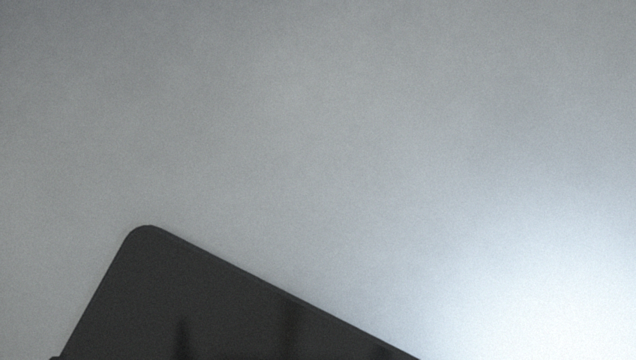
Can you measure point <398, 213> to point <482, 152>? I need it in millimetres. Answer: 46 mm.
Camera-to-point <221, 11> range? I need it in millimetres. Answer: 258 mm.
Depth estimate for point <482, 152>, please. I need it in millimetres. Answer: 252 mm.
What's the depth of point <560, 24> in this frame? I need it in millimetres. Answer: 263 mm.
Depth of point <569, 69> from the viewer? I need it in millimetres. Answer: 260 mm.
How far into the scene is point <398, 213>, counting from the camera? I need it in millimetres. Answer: 246 mm.
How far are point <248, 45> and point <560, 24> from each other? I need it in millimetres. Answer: 141 mm.
